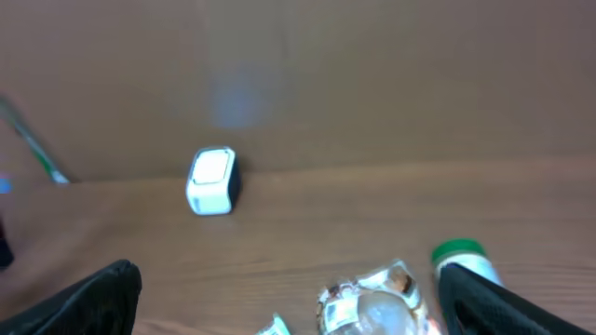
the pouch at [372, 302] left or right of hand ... Right
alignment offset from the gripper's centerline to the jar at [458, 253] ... Right by 19.5 cm, then down by 17.5 cm
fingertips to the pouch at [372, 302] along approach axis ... 17.7 cm
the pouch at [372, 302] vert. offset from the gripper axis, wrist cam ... Down by 21.4 cm
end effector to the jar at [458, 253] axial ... 21.6 cm
